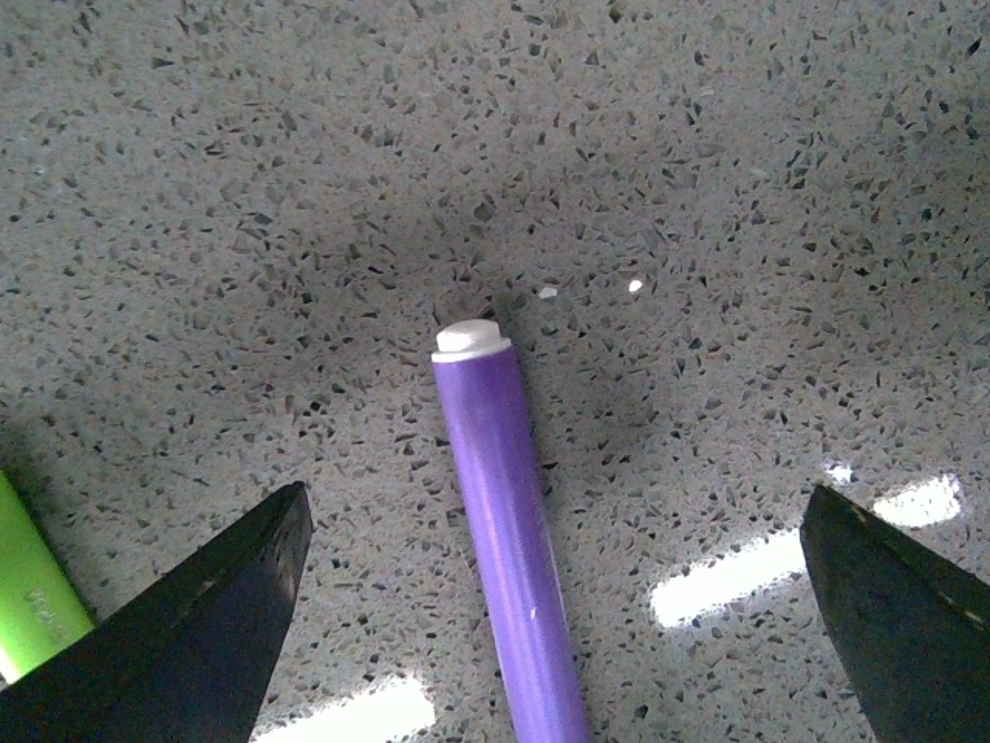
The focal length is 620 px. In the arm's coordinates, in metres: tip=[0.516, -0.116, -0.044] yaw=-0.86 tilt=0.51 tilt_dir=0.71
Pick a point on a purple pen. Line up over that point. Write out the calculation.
Purple pen: at (508, 527)
Going straight down, the gripper lands at: (538, 489)
Gap right in the picture ≈ -0.006 m
Gap up in the picture ≈ -0.007 m
Picture right, in the arm's axes = (cos(yaw), sin(yaw)) = (cos(-0.86), sin(-0.86)) = (0.652, -0.758)
Picture up, in the arm's axes = (-sin(yaw), cos(yaw)) = (0.758, 0.652)
Move = gap right · picture right + gap up · picture up = -0.006 · (0.652, -0.758) + (-0.007) · (0.758, 0.652) = (-0.009, 0.000) m
New position = tip + move = (0.516, -0.116) + (-0.009, 0.000) = (0.507, -0.116) m
Length of the move = √((-0.009)² + 0.000²) = 0.009 m
Lined up to begin with (within 0.02 m)? 0.009 < 0.02, so yes
